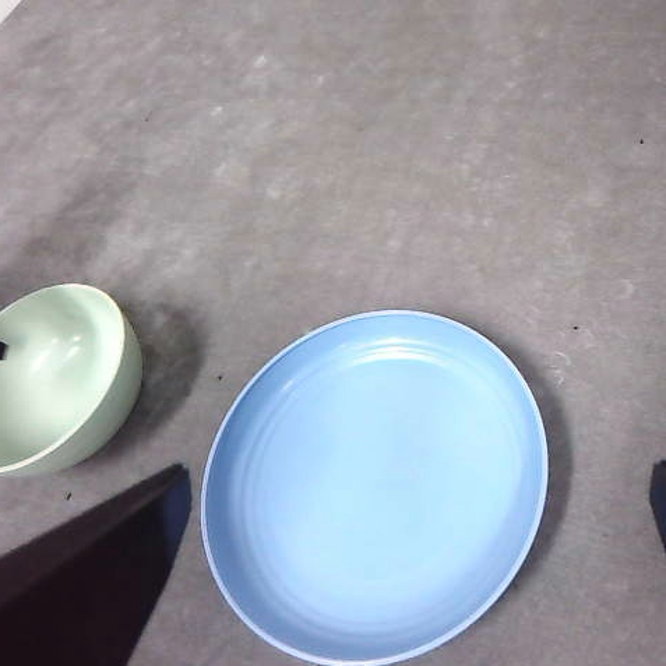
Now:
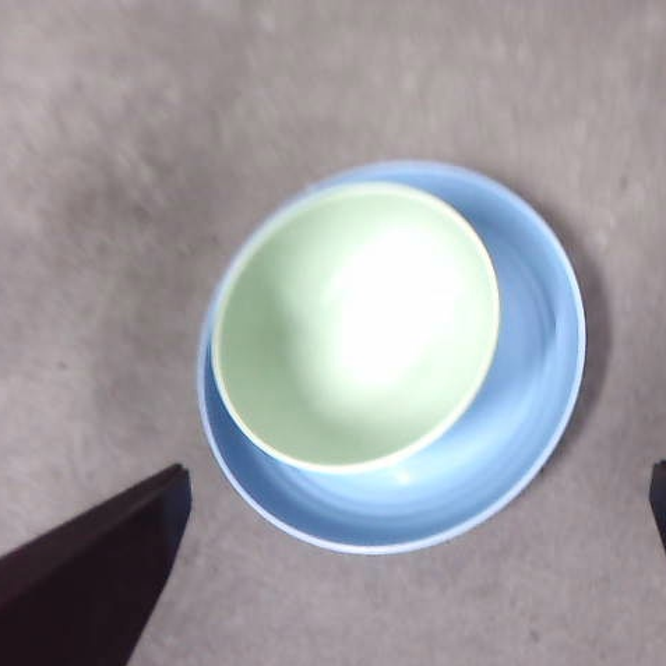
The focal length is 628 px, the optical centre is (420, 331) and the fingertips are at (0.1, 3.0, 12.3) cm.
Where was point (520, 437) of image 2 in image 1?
[494, 552]
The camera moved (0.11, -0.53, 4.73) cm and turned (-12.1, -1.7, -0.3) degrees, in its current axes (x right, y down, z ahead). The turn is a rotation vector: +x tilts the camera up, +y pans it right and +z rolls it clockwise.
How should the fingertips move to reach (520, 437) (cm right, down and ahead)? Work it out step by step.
Same point in image 1: (494, 552)
Lens distortion: small
Corrected for the turn = (494, 552) rotated by (12.1, 1.7, 0.3) degrees = (508, 412)
Disparity in y = 412 - 437 = -25 px
Pixels from centre = 412 - 331 = 81 px
Depth = (focal length * move down - pixels from centre * move ahead) / disparity = (628 * (-0.53) - 81 * 4.73) / (-25) = (-332.84 - 383.13) / (-25) = -715.97 / (-25) = 28.6 cm
Right of the camera = (x - centre x) * depth / focal length = (520 - 420) * 28.6 / 628 = 4.6 cm
Down from the camera = (y - centre y) * depth / focal length = (437 - 331) * 28.6 / 628 = 4.8 cm
Offset = (right, down, depth) - fingertips = (4.6, 4.8, 28.6) - (0.1, 3.0, 12.3) = (4.5, 1.8, 16.3) cm
Would the fingertips close on that exact spot? no
